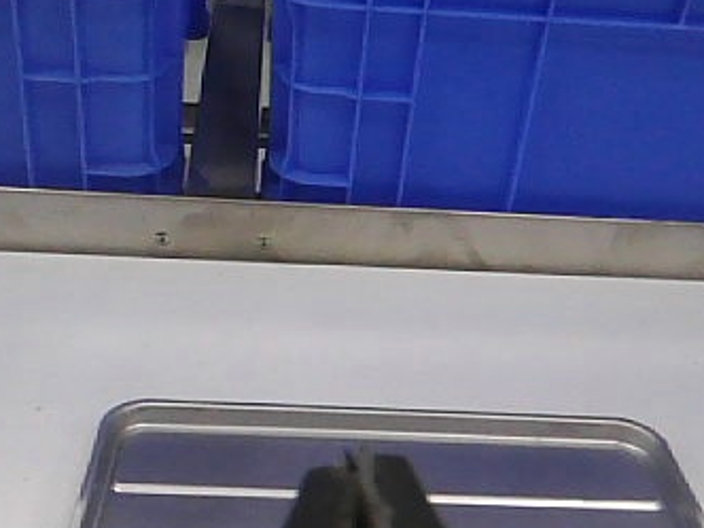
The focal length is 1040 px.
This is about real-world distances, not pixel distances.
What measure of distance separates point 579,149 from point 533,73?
0.057 metres

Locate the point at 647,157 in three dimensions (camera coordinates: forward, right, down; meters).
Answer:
(0.583, 0.164, -0.059)

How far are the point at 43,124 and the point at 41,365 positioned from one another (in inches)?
5.72

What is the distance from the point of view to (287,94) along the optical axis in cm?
56.4

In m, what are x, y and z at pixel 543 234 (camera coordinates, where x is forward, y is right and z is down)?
(0.595, 0.109, -0.017)

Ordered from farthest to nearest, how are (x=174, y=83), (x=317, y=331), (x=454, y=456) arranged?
1. (x=174, y=83)
2. (x=317, y=331)
3. (x=454, y=456)

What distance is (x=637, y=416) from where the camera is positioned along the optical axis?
0.482 meters

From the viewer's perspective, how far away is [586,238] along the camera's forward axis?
0.597 metres

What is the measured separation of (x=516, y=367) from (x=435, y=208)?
0.125 meters

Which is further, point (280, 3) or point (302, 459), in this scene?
point (280, 3)

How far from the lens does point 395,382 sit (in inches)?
19.34

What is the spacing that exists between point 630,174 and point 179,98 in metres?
0.258

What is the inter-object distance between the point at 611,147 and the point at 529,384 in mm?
158

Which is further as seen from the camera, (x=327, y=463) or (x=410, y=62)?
(x=410, y=62)

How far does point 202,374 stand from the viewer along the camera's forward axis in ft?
1.592

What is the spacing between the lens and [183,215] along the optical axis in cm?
57.8

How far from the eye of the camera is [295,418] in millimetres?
450

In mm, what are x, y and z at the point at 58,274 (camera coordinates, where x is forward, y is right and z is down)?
(558, -157, 6)

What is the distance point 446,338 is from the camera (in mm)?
530

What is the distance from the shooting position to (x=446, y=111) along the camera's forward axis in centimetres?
56.3

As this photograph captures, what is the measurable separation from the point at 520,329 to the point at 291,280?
0.126 m

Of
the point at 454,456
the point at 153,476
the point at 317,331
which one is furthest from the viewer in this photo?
the point at 317,331

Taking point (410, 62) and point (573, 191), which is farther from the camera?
point (573, 191)
